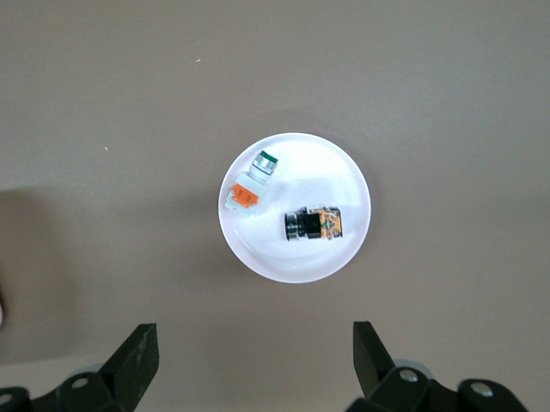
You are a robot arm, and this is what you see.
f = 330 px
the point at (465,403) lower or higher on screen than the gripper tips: Lower.
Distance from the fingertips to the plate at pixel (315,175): 27 cm.
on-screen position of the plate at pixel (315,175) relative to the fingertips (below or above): Above.
